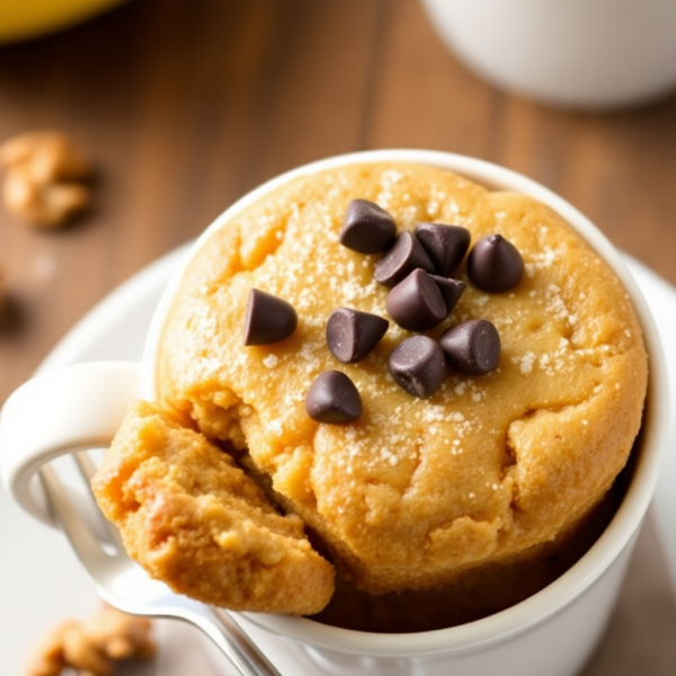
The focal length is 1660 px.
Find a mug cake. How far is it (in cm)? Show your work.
Pixel: (377, 397)
Opposite edges: (103, 509), (625, 298)
Size in pixels = √((625 − 103)² + (509 − 298)²) = 563 px
Real size ≈ 9.2 cm
Depth = focal length × real size ÷ size in pixels = 1660 × 9.2 ÷ 563 = 27.1 cm
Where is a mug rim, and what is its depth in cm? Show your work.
Pixel: (628, 505)
Opposite edges: (389, 149), (528, 626)
Size in pixels = √((528 − 389)² + (626 − 149)²) = 497 px
Real size ≈ 8.2 cm
Depth = focal length × real size ÷ size in pixels = 1660 × 8.2 ÷ 497 = 27.4 cm
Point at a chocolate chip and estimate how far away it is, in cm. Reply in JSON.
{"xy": [417, 302], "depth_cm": 26.6}
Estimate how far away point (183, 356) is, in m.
0.278
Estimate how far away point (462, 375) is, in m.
0.269
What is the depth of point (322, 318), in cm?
27.6
